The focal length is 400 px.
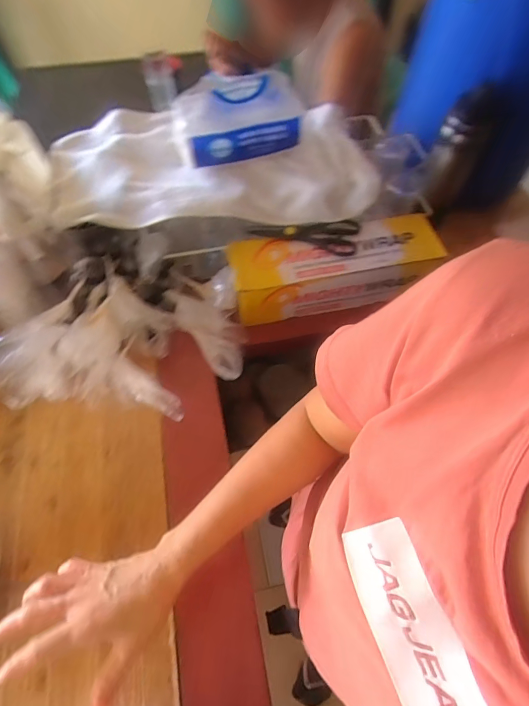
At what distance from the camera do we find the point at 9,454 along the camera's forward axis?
1.919ft

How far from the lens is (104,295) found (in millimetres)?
661

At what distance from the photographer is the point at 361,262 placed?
661 mm

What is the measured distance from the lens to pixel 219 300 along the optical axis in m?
0.596

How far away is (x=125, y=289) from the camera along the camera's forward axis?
0.661 m

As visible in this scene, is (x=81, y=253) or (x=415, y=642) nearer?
(x=415, y=642)

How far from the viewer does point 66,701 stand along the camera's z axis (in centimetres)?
45.8

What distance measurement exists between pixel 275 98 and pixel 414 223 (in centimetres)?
32.2

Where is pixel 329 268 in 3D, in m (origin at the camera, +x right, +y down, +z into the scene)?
(0.107, -0.139, 0.652)

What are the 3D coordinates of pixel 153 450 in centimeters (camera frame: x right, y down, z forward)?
(-17.0, 15.0, 60.7)

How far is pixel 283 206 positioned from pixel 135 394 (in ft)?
1.280

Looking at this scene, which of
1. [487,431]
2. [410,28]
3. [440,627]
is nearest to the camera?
[487,431]

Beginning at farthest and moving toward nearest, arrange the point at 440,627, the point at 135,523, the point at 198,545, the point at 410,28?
the point at 410,28 → the point at 135,523 → the point at 198,545 → the point at 440,627

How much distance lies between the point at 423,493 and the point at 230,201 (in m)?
0.552

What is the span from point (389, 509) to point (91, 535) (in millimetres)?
464

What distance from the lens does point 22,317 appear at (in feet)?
1.990

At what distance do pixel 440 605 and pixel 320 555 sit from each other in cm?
8.3

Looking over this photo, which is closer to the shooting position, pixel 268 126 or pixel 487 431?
pixel 487 431

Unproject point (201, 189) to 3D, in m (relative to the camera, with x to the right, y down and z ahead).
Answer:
(-0.102, -0.264, 0.640)

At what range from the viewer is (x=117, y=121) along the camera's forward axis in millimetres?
746

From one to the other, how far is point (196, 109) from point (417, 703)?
2.280ft

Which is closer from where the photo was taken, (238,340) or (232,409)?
(238,340)

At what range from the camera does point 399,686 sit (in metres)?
0.227
